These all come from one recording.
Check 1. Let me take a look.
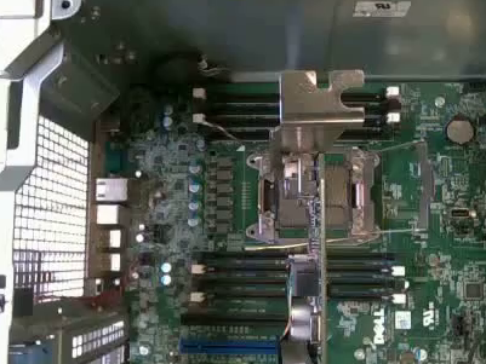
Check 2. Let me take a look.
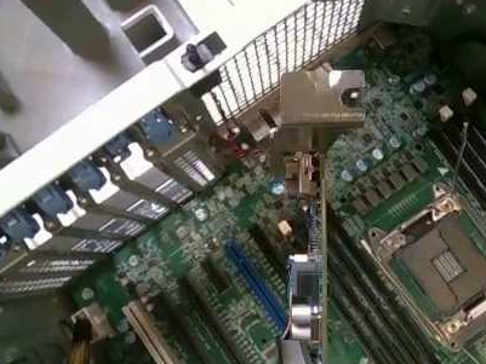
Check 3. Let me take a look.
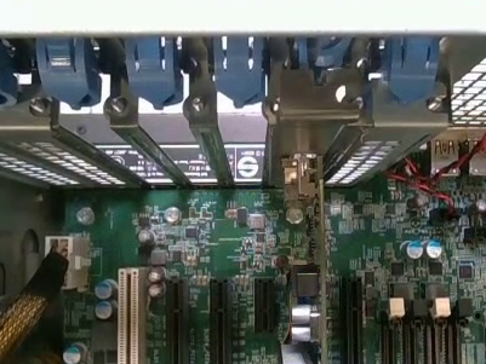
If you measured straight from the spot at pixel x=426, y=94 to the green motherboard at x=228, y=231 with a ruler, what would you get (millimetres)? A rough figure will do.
133
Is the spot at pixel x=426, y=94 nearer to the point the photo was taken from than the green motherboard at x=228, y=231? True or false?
true
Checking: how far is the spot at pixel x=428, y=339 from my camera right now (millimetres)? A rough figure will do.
216
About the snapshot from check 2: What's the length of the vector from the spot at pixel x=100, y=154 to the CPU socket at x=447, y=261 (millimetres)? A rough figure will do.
237
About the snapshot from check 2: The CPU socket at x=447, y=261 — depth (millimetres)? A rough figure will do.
321
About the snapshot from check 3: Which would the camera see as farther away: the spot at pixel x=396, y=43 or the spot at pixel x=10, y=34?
spot at pixel x=396, y=43
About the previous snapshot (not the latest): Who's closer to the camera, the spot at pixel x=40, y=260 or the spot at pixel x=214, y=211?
spot at pixel x=40, y=260
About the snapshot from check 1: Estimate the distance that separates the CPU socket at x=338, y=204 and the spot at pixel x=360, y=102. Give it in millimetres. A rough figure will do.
82
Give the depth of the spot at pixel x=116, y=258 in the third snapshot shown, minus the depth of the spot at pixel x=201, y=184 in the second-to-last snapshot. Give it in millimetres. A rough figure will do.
-102
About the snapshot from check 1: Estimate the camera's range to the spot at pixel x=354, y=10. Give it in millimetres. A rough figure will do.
275
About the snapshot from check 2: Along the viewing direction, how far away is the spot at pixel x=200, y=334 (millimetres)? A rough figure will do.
331
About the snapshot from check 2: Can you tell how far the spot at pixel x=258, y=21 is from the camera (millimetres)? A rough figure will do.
202
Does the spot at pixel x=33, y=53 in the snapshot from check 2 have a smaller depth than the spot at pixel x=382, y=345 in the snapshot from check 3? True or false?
false
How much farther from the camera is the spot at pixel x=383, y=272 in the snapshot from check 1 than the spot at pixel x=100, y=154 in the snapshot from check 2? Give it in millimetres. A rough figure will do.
108
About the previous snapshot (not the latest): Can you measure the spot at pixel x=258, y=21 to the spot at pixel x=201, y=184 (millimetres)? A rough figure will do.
150
